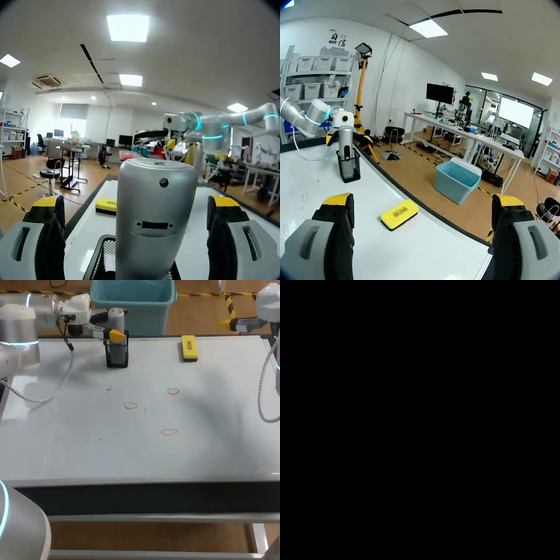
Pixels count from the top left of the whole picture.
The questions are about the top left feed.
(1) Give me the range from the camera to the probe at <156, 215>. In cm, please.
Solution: The camera is 5.1 cm from the probe at <156, 215>.
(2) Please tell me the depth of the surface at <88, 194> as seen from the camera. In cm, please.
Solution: Close to 186.2 cm.
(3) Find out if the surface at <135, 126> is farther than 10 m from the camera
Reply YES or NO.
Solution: NO
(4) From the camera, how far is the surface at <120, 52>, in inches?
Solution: Its depth is about 76.4 in.
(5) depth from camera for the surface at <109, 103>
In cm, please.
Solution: Close to 477.3 cm.
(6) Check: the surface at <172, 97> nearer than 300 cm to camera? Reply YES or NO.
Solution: NO
